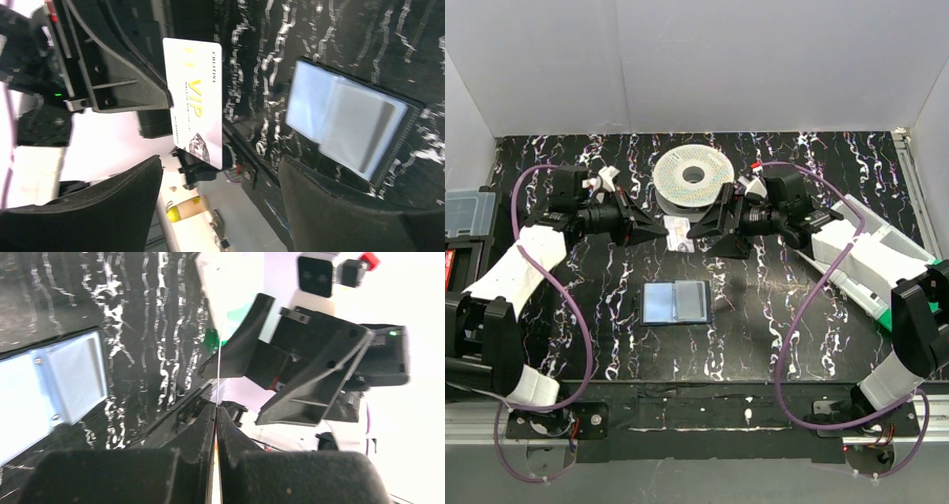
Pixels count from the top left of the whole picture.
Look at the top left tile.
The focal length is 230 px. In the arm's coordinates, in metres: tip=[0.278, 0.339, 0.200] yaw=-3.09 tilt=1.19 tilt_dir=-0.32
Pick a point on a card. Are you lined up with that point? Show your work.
Card: at (194, 100)
Where the gripper would land if it went straight down: (390, 110)
Gap right in the picture ≈ -0.030 m
Gap up in the picture ≈ 0.030 m
Picture right, in the arm's axes = (cos(yaw), sin(yaw)) = (cos(-3.09), sin(-3.09)) = (-0.999, -0.052)
Picture up, in the arm's axes = (-sin(yaw), cos(yaw)) = (0.052, -0.999)
Move = gap right × picture right + gap up × picture up = -0.030 × (-0.999, -0.052) + 0.030 × (0.052, -0.999) = (0.032, -0.028) m
Goal = tip + move = (0.278, 0.339) + (0.032, -0.028) = (0.310, 0.311) m
Distance to move = √(0.032² + (-0.028)²) = 0.043 m
Lined up (within 0.02 m)? 0.043 ≥ 0.02, so no
